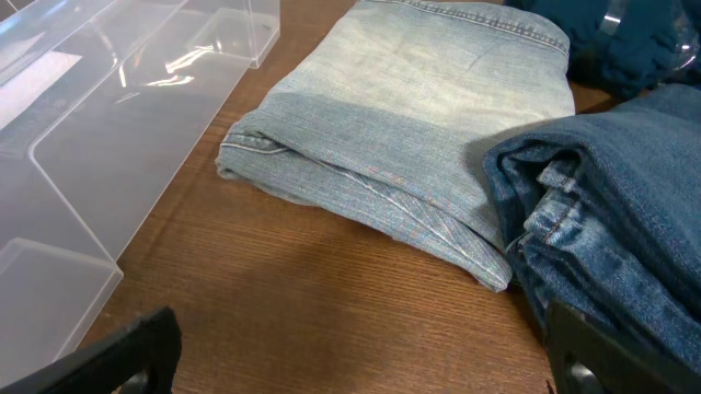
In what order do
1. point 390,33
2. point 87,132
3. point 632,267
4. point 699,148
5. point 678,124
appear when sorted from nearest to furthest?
point 632,267 → point 87,132 → point 699,148 → point 678,124 → point 390,33

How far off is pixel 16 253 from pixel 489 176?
22.7 cm

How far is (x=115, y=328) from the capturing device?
193 mm

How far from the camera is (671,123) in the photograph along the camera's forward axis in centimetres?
22.6

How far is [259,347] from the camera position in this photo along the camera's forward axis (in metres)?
0.192

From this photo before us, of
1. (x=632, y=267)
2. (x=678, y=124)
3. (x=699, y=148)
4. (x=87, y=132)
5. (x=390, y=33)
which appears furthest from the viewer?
(x=390, y=33)

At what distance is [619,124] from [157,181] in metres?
0.289

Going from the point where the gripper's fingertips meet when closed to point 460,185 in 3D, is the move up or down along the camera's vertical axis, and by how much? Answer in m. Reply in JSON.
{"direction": "up", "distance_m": 0.041}

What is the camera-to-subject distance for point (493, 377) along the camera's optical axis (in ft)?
0.617

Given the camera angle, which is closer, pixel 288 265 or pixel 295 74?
pixel 288 265

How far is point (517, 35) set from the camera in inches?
11.25

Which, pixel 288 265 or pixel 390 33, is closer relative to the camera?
pixel 288 265

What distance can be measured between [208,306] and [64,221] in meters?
0.084

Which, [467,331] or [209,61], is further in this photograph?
[209,61]

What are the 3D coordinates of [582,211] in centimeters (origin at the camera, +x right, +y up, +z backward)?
(10.6, -0.7, -16.0)

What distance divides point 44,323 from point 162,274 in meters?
0.057

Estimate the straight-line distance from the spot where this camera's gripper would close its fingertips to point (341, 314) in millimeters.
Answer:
114

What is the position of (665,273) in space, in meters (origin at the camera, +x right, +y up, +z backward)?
(0.129, -0.031, -0.142)

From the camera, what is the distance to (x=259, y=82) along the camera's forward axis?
322 mm

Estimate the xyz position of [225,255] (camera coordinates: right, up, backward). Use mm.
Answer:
(-76, -37, -221)

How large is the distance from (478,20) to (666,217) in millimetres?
218

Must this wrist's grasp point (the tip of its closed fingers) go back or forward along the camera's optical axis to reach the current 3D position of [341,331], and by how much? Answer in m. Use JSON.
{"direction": "forward", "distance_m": 0.104}

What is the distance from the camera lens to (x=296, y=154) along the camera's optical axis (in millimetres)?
211

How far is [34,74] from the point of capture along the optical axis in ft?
0.453

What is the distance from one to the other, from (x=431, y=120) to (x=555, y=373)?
176mm

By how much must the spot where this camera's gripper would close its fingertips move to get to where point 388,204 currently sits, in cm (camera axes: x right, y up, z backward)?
(2.3, 3.0, -10.2)

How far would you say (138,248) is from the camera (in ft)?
0.725
